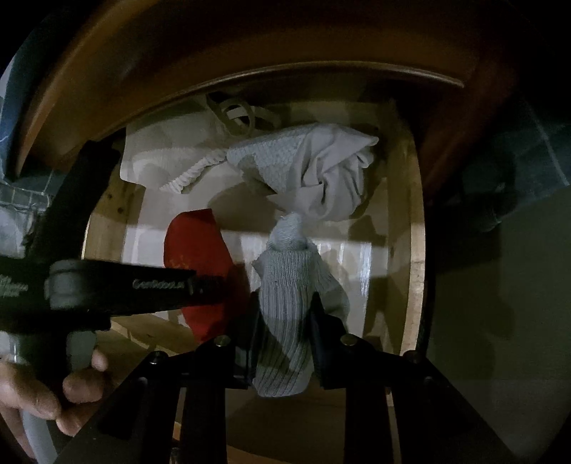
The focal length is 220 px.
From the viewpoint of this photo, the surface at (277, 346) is 3.8 inches away.
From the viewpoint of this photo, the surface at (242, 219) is 8.8 inches away.
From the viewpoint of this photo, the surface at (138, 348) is 5.7 inches away.
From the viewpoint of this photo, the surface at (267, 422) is 3.6 inches away.
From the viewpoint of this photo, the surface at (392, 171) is 6.7 inches away.
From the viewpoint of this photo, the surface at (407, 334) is 4.3 inches away.
